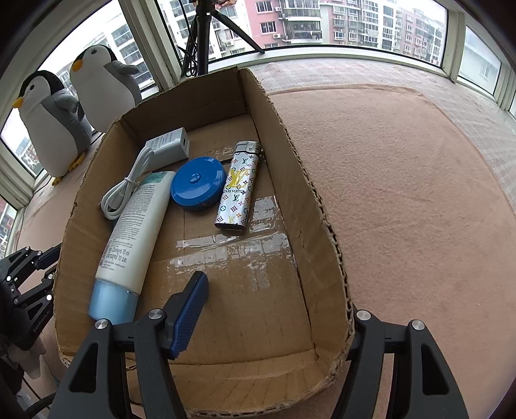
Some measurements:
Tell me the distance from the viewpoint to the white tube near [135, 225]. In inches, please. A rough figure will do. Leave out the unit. 5
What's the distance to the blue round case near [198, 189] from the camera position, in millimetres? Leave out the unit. 162
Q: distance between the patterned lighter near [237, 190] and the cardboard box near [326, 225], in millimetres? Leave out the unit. 94
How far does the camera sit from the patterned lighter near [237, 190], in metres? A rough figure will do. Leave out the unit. 0.16
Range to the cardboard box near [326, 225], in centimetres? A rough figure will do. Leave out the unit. 8
